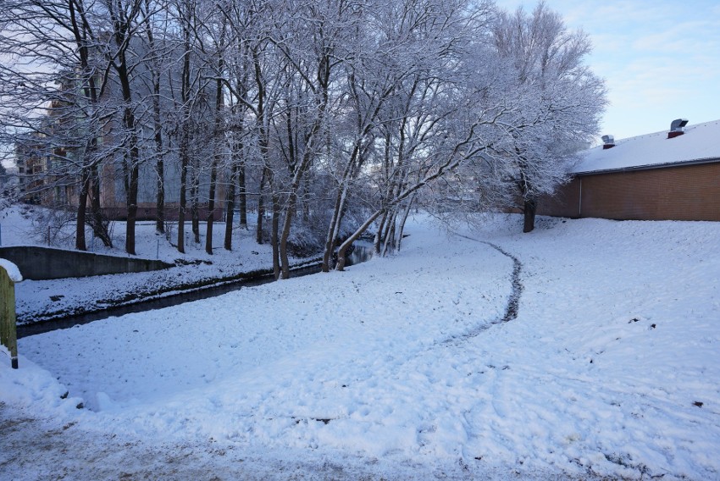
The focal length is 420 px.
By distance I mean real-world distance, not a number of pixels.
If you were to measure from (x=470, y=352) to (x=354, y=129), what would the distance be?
1250 cm

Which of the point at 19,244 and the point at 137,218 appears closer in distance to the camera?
the point at 19,244

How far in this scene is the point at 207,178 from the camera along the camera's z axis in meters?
23.5

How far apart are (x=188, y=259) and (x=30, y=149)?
747 centimetres

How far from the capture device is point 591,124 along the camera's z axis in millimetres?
21290

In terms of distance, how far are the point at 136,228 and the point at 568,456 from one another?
25.4 meters

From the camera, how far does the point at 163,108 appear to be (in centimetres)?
1743

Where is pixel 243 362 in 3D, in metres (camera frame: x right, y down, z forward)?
(-2.03, 2.13, 7.26)

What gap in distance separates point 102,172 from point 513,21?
25.4m

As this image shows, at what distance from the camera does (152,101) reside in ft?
57.4

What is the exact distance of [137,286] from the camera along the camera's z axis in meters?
16.5

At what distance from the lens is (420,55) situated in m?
13.9

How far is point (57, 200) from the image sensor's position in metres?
18.0

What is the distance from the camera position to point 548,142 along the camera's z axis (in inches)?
856

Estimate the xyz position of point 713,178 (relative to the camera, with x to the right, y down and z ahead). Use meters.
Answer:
(16.22, -2.86, 19.12)

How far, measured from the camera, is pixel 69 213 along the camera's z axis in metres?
17.9

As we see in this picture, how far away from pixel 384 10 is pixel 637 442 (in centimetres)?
1591

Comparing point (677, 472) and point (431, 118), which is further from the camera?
point (431, 118)

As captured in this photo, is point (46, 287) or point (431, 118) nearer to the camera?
point (46, 287)

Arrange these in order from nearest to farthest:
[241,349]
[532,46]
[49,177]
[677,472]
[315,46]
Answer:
[677,472] < [241,349] < [315,46] < [49,177] < [532,46]

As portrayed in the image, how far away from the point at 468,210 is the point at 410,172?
4.81 m

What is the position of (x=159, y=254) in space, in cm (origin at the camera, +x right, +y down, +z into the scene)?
(-943, 66, 1963)

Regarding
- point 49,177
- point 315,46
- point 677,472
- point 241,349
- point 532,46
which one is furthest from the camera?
point 532,46
